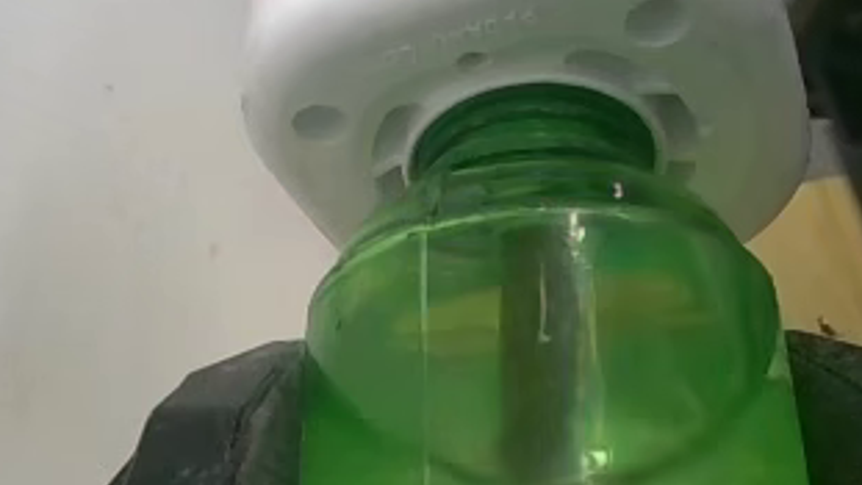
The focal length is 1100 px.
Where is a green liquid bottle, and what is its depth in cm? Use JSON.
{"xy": [552, 444], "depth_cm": 8.0}
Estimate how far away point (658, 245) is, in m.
0.09
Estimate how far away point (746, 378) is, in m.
0.09
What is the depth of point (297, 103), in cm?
9.9
